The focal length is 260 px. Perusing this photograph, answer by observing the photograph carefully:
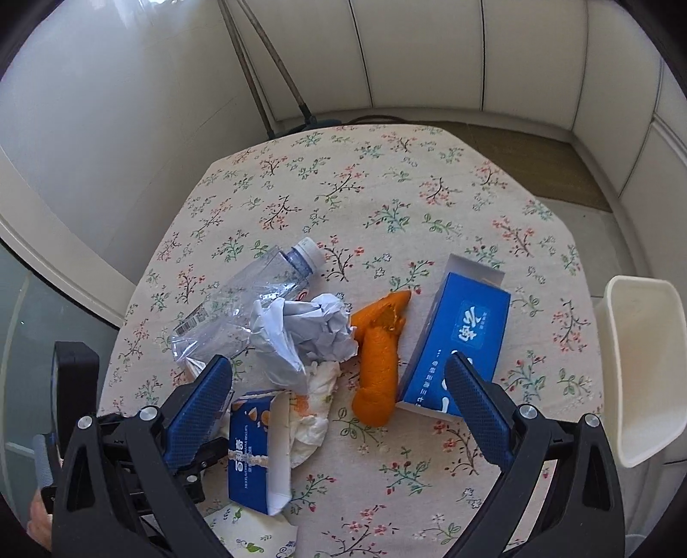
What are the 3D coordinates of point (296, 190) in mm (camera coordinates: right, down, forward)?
(-56, -126, 339)

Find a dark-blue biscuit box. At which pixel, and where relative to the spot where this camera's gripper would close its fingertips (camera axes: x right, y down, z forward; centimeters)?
(253, 451), offset (-6.4, 8.8, 3.2)

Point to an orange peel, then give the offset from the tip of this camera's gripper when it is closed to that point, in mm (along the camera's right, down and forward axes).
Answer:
(380, 356), offset (29, 15, 54)

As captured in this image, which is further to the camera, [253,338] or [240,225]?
[240,225]

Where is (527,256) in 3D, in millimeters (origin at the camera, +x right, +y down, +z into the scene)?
(202, -30, 230)

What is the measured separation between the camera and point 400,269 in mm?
257

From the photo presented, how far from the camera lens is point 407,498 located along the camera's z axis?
153 mm

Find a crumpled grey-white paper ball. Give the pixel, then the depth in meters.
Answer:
(305, 335), 0.191 meters

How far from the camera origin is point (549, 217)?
25.1 cm

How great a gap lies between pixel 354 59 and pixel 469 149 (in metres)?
0.64

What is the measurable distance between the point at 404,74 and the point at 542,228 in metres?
0.77

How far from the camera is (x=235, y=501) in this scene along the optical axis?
146mm

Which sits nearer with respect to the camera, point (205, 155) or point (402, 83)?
point (205, 155)

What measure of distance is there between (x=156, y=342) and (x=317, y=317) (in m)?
0.25

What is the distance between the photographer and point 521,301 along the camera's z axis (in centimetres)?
21.0

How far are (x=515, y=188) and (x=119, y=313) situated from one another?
0.64 m

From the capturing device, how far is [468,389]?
8.7 cm

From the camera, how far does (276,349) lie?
160 mm

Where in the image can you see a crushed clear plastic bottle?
(241,301)

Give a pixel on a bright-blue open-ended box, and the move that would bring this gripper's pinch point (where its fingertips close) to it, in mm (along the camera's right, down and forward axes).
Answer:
(455, 339), offset (83, 3, 44)

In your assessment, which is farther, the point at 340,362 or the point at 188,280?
the point at 188,280

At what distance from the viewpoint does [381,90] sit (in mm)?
741
